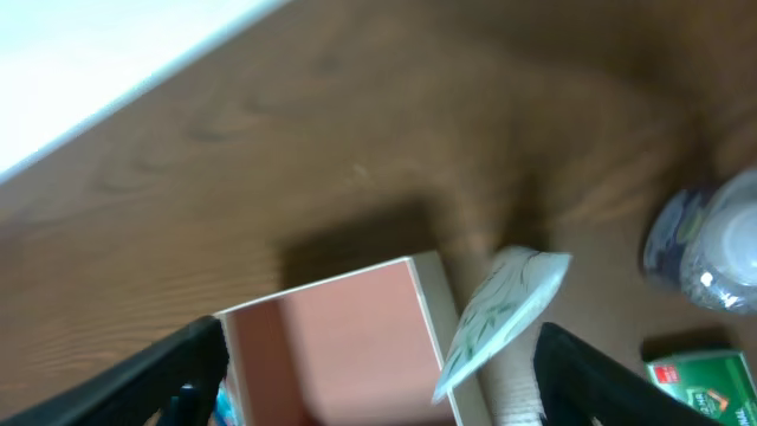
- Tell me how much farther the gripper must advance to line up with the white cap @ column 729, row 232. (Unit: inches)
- 3.7 in.
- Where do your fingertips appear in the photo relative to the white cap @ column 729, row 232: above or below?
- Below.
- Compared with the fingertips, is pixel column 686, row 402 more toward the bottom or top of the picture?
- Bottom.
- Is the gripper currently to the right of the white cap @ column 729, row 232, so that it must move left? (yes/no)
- No.
